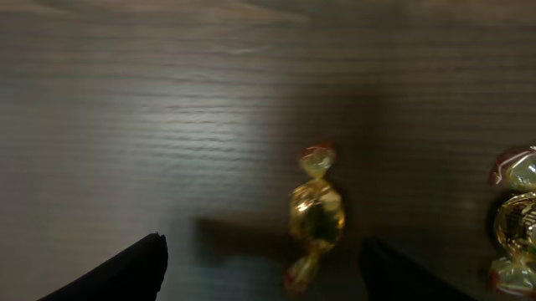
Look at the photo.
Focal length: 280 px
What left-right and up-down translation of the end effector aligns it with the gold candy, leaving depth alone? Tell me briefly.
0.7 inches to the right and 0.1 inches up, roughly.
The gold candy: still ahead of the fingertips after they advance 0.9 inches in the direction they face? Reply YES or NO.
NO
